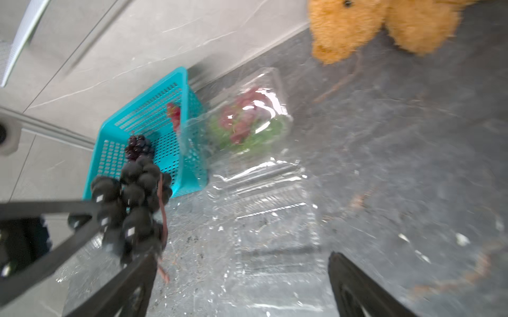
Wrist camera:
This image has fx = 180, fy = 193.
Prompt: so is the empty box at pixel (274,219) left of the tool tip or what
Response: no

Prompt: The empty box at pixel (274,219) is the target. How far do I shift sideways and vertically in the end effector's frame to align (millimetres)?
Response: The gripper should go 48 millimetres right and 128 millimetres down.

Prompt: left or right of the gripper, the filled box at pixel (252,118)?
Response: Right, judging by the image.

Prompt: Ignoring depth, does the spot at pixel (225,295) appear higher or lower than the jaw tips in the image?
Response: In the image, the spot at pixel (225,295) appears lower than the jaw tips.

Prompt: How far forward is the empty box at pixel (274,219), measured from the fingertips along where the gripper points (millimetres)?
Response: Roughly 160 millimetres ahead of the tips.

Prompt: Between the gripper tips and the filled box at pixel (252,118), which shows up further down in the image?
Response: The gripper tips are further down in the image.

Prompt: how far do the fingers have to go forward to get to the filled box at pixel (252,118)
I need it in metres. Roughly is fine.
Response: I'd say 0.23 metres.

